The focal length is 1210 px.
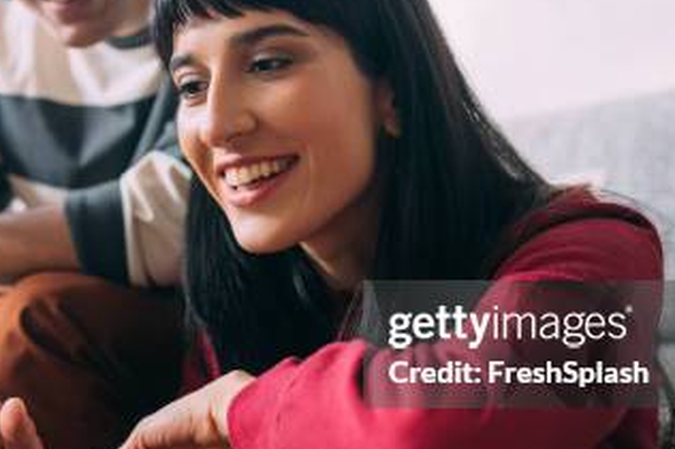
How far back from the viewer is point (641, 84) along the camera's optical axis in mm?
2307

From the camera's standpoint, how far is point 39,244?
4.87 feet

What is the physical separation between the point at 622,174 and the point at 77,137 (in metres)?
0.83

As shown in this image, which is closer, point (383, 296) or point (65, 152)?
point (383, 296)

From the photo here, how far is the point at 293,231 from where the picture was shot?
111cm

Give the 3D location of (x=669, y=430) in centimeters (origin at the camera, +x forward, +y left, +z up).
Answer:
(143, -38, -24)

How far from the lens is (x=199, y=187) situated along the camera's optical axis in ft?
4.15

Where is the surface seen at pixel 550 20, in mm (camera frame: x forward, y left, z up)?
(2439, -422, 407)

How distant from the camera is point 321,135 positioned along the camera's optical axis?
111 cm

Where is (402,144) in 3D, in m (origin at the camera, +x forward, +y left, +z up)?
(1.14, -0.06, 0.08)

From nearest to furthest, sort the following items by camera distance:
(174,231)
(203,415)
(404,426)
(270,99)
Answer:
(404,426)
(203,415)
(270,99)
(174,231)

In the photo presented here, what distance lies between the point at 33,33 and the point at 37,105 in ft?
0.41

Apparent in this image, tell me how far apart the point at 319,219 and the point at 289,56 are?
0.15 m

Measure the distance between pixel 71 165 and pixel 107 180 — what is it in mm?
56

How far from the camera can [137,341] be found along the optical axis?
145cm

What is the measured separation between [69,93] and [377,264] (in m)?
0.70

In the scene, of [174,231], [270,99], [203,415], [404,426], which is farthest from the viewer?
[174,231]

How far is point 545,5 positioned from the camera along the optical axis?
244cm

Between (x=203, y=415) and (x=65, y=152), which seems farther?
(x=65, y=152)

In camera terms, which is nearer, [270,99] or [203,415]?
[203,415]

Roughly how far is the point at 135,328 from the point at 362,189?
0.43m

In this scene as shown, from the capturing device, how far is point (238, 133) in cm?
110

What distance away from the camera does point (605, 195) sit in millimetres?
1225
